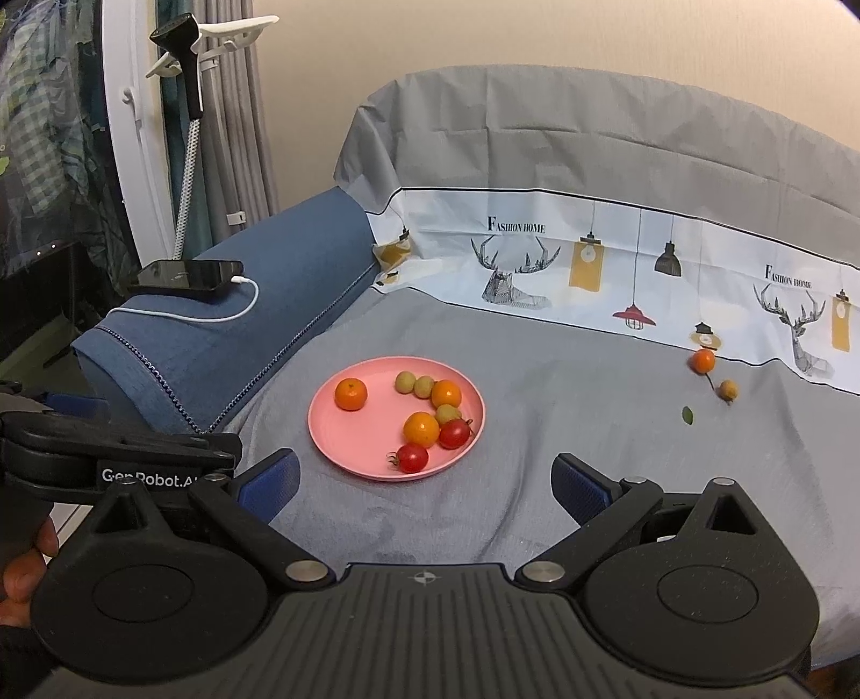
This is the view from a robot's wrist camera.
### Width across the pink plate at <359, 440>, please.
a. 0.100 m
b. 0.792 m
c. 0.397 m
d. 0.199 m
d.

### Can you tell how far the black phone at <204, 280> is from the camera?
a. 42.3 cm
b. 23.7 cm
a.

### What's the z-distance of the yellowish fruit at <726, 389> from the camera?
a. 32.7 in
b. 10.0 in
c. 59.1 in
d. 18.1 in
d.

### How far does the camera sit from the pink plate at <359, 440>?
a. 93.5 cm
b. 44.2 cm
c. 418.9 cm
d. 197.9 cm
b.

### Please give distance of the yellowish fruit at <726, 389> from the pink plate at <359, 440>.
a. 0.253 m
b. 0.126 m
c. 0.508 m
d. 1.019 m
c.

